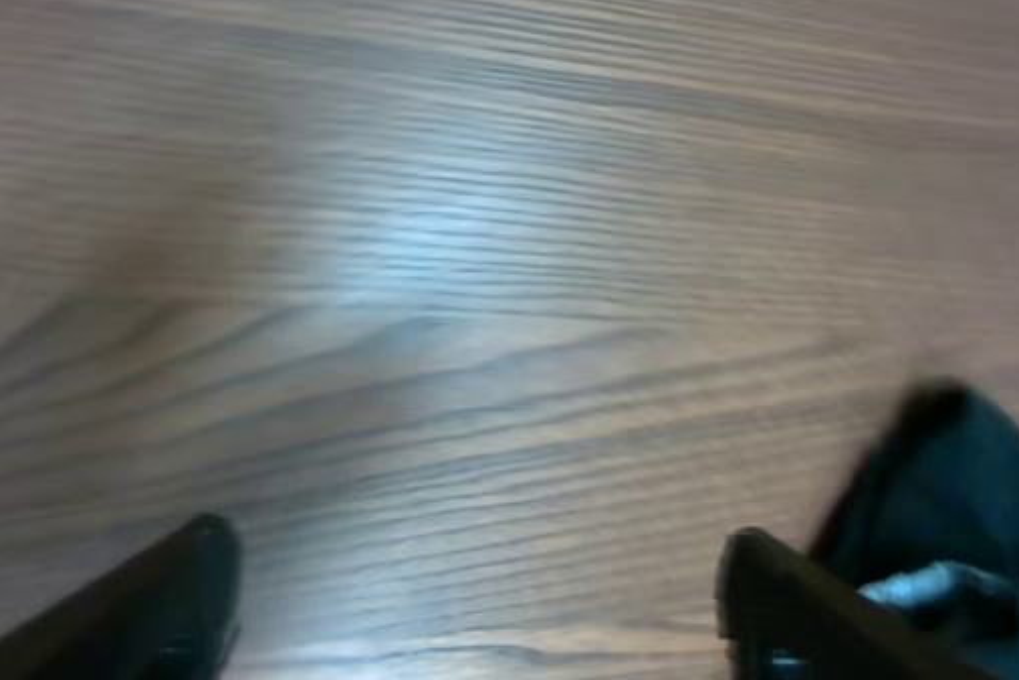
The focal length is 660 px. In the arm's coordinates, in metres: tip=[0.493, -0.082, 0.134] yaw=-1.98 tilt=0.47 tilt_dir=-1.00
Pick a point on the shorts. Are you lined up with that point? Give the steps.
Shorts: pixel (995, 509)
Going straight down, the gripper lands at: (371, 388)
Gap right in the image ~ 0.283 m
Gap up in the image ~ -0.065 m
Image right, in the arm's axes = (cos(yaw), sin(yaw)) = (cos(-1.98), sin(-1.98)) = (-0.398, -0.917)
Image up, in the arm's axes = (-sin(yaw), cos(yaw)) = (0.917, -0.398)
Move = gap right * image right + gap up * image up = 0.283 * (-0.398, -0.917) + (-0.065) * (0.917, -0.398) = (-0.172, -0.234) m
Target = tip + move = (0.493, -0.082) + (-0.172, -0.234) = (0.321, -0.316) m
Distance to move = sqrt((-0.172)**2 + (-0.234)**2) = 0.290 m
Lined up (within 0.02 m)? 0.290 >= 0.02, so no
